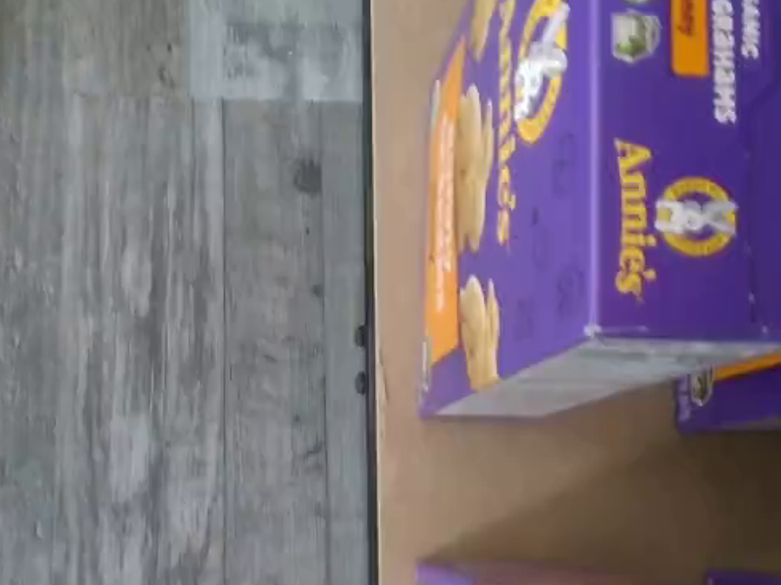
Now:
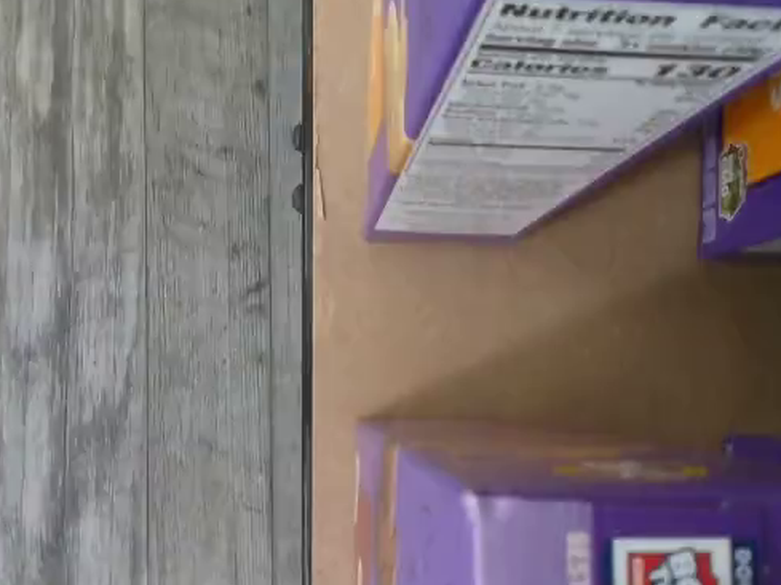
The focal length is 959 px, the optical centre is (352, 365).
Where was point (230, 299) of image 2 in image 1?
[293, 460]
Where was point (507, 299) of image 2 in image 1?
[530, 464]
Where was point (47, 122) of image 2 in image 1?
[145, 319]
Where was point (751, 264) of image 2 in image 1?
[716, 435]
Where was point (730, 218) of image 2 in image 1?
[701, 403]
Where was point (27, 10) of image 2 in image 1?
[131, 231]
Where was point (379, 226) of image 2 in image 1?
[440, 412]
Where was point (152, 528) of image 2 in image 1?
out of view
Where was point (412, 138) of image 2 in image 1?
[502, 377]
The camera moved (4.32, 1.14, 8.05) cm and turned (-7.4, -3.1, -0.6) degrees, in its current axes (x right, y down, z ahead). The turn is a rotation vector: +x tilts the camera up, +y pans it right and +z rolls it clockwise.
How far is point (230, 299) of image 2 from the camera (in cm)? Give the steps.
In image 1: (293, 460)
Lens distortion: small
With the camera's turn undone = (293, 460) rotated by (7.4, 3.1, 0.6) degrees = (345, 335)
Shift in x = 345 − 230 = 115 px
Pixels from centre = 345 − 352 = -7 px
Depth = (focal length × move right − pixels from centre × move ahead) / shift = (959 × 4.32 − (-7) × 8.05) / 115 = (4142.88 − (-56.35)) / 115 = 4199.23 / 115 = 36.5 cm
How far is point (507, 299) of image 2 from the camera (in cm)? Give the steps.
In image 1: (530, 464)
Lens distortion: small
With the camera's turn undone = (530, 464) rotated by (7.4, 3.1, 0.6) degrees = (583, 342)
Shift in x = 583 − 507 = 76 px
Pixels from centre = 583 − 352 = 231 px
Depth = (focal length × move right − pixels from centre × move ahead) / shift = (959 × 4.32 − 231 × 8.05) / 76 = (4142.88 − 1859.55) / 76 = 2283.33 / 76 = 30.0 cm
